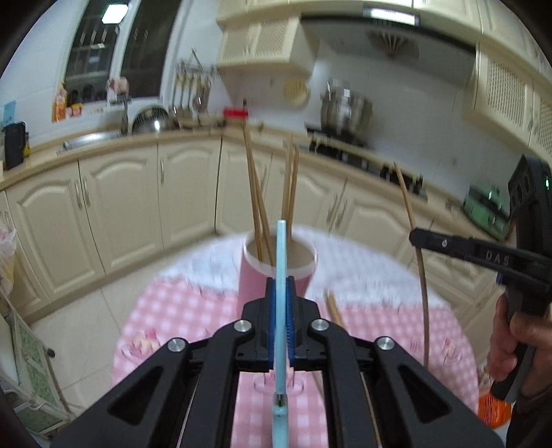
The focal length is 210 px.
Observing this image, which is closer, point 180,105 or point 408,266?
point 408,266

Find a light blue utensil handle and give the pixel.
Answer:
[281,262]

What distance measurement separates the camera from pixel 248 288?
0.218m

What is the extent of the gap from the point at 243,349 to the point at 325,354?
0.098 ft

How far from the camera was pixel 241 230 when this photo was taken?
4.488 ft

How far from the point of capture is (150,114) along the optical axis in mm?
997

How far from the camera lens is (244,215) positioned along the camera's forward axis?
1.303m

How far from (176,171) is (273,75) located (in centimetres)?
114.2

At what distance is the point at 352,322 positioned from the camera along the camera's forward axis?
0.281 meters

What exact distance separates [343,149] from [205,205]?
93.2 cm

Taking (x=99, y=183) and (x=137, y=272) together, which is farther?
(x=137, y=272)

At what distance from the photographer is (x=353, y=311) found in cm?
30.1

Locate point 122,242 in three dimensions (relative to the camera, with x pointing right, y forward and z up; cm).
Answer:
(-85.2, 93.5, -6.5)

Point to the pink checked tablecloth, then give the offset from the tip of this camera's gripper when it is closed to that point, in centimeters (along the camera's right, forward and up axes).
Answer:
(172, 303), offset (-14.2, 12.0, -6.4)

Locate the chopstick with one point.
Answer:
[412, 221]

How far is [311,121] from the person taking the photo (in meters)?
1.405

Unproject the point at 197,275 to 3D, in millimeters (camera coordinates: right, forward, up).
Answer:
(-124, 304, -69)

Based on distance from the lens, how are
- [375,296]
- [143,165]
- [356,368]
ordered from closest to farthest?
1. [356,368]
2. [375,296]
3. [143,165]

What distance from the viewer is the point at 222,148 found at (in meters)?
1.218

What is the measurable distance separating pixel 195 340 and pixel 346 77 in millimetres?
1596
